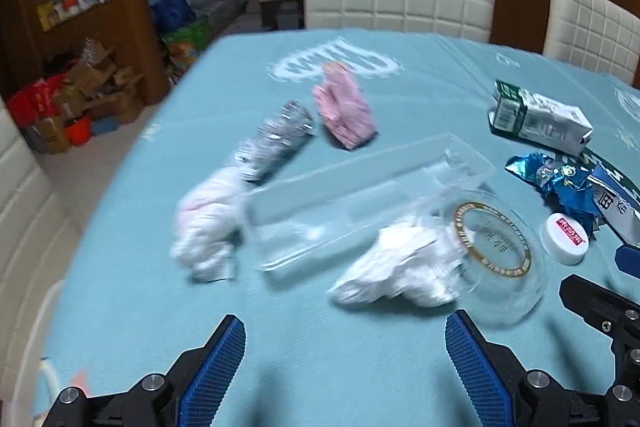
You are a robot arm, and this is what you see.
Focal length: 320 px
How far is the silver foil wrapper near (275, 140) located from the pink wrapper near (345, 114)?
5.8 centimeters
the pink wrapper near (345, 114) how wide
3.7 centimeters
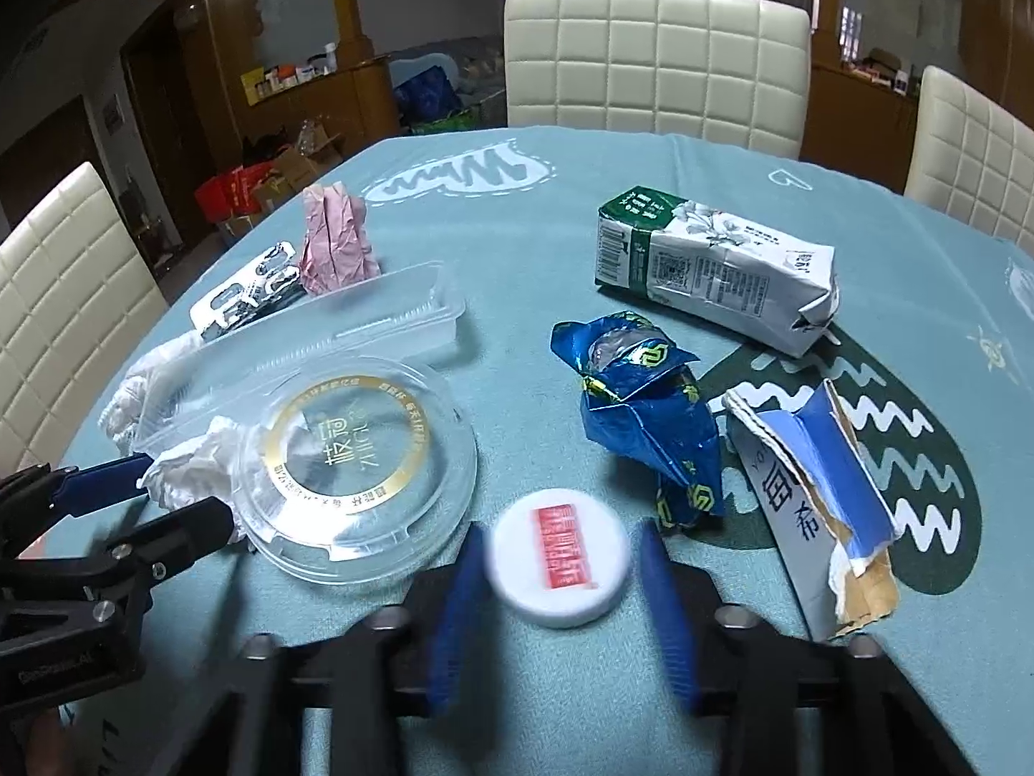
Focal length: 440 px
How far is the white round cap near (561, 557) located from the blue foil wrapper near (646, 415)?
4.3 centimeters
the white round cap near (561, 557) how wide
3.8 centimeters
